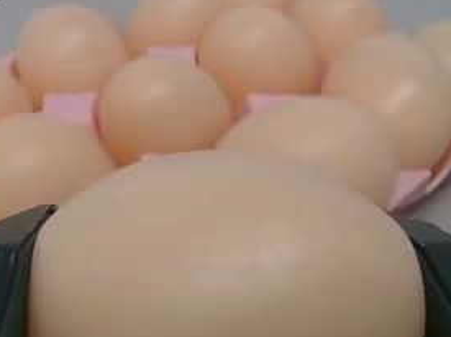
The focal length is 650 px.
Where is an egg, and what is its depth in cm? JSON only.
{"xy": [227, 306], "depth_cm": 7.0}
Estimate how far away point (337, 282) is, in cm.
7.2
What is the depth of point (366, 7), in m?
0.239
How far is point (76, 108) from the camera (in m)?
0.193
